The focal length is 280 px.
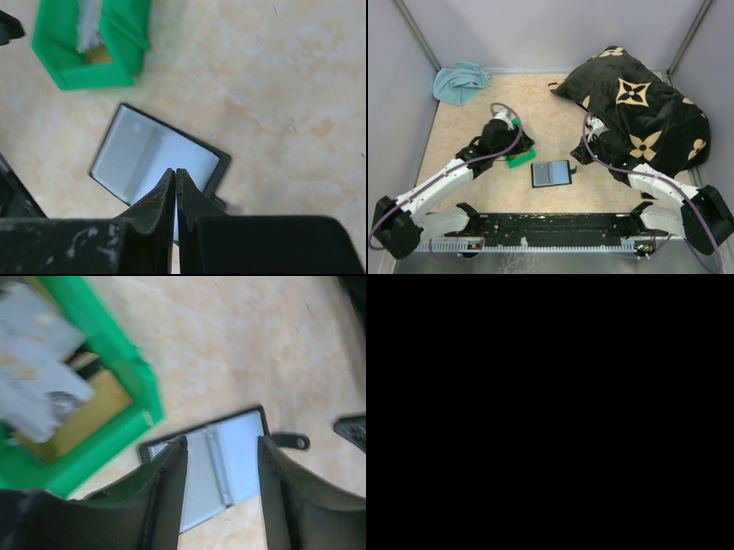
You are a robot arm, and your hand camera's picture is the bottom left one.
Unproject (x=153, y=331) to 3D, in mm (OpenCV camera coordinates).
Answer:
(-28, -81, 280)

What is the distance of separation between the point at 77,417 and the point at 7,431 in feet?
0.157

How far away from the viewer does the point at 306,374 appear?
0.363 meters

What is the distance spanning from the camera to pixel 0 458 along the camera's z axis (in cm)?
19.1

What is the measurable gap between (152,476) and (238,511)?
0.265 meters

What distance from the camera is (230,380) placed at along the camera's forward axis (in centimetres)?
31.7

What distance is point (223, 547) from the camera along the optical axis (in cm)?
32.1

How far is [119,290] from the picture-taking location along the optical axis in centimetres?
26.7

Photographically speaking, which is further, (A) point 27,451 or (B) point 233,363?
(B) point 233,363

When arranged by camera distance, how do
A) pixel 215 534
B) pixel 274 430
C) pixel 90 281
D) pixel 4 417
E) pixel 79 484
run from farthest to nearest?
pixel 274 430, pixel 215 534, pixel 90 281, pixel 79 484, pixel 4 417

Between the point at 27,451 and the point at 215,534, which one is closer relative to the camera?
the point at 27,451

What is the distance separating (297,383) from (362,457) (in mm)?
192

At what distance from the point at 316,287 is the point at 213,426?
0.849 feet

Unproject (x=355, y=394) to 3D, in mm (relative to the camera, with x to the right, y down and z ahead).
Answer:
(274, -29, 407)

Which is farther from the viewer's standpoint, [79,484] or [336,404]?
[336,404]

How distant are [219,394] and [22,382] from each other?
184 millimetres

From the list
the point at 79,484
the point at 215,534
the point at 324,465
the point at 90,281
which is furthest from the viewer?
the point at 324,465

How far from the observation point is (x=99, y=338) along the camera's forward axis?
0.209 metres

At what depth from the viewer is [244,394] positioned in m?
0.325

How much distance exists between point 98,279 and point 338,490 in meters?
0.263

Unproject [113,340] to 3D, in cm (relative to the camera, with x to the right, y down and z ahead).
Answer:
(-4.5, -4.8, 19.0)

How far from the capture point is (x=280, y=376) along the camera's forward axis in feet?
1.132

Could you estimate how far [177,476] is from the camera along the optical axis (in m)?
0.119
